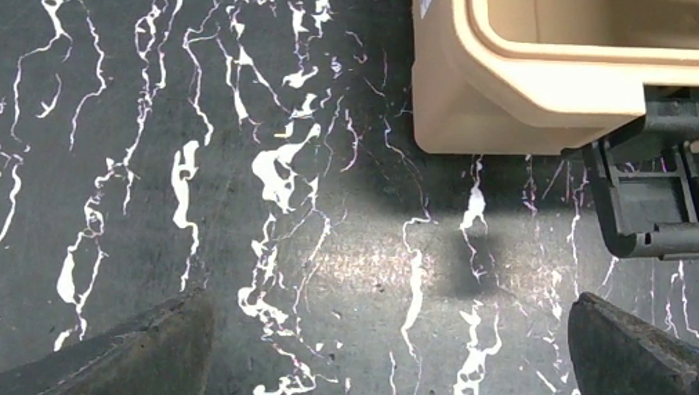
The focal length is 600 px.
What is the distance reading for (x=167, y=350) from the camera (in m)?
0.122

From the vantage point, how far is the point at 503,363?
358 millimetres

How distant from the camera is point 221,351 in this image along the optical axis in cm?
34.4

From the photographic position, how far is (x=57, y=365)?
0.099 m

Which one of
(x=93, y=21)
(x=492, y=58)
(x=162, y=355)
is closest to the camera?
(x=162, y=355)

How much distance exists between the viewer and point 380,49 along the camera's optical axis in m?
0.391

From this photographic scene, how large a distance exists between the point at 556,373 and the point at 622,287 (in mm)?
73

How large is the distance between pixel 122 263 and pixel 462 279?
0.656 ft

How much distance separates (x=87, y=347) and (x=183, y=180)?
0.263 metres

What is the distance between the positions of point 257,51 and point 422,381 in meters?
0.226

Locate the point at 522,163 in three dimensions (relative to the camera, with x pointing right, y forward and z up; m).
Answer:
(0.114, 0.385, 0.022)

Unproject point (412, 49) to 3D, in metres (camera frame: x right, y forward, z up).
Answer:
(0.042, 0.393, 0.096)

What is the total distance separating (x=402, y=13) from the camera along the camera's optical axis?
39.8cm

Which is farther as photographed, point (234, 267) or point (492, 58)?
point (234, 267)

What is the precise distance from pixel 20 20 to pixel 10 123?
6.3cm

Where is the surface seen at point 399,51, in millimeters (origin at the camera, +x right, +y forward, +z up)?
(34, 392, 94)

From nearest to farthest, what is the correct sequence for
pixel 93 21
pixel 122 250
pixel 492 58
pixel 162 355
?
pixel 162 355
pixel 492 58
pixel 122 250
pixel 93 21

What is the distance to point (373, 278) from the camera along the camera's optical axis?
1.184ft

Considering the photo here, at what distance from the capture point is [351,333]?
1.159ft

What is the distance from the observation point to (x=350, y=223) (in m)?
0.366

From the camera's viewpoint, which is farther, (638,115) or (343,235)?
(343,235)

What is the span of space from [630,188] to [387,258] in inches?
6.21

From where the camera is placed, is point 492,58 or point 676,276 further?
point 676,276
